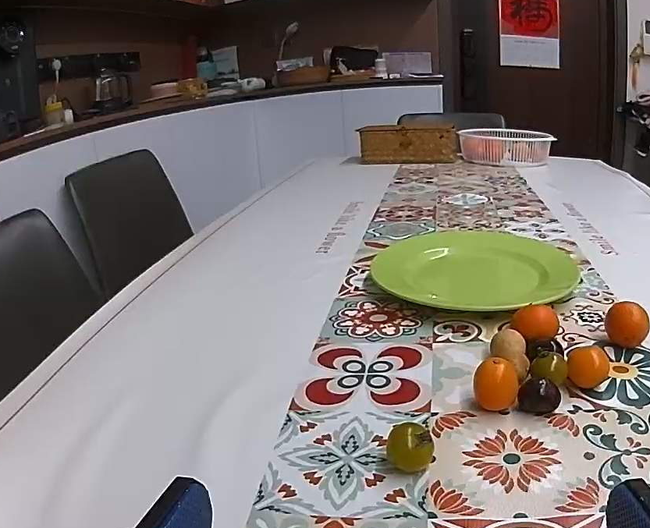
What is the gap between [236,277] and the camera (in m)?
0.590

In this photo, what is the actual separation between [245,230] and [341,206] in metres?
0.184

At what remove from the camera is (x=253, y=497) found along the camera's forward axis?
0.253 metres

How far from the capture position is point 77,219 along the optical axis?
1127mm

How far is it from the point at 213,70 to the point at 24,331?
209.9cm

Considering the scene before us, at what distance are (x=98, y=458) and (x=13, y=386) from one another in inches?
23.00

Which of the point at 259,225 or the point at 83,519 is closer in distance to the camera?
the point at 83,519

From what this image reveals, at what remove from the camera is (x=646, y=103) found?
75.15 inches

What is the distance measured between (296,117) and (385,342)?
2018 millimetres

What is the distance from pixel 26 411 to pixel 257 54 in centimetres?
243.4

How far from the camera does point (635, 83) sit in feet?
6.701

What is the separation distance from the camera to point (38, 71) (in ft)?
4.553

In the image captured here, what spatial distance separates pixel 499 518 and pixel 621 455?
0.094m

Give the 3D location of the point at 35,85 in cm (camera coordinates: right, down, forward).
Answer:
(-99.1, -63.4, 133.0)

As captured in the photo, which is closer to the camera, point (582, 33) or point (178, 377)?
point (178, 377)

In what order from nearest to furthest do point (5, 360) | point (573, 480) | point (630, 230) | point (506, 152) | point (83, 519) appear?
point (573, 480)
point (83, 519)
point (630, 230)
point (5, 360)
point (506, 152)

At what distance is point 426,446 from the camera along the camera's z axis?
24.9cm

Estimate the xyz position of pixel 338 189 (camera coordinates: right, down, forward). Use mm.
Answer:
(25, -159, 1011)

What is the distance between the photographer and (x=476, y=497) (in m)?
0.228

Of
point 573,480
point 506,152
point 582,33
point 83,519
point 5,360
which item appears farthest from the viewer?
point 582,33

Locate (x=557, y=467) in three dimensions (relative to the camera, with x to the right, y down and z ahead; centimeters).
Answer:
(13.4, 11.7, 23.7)

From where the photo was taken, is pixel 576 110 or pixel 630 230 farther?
pixel 576 110

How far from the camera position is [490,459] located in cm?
25.5
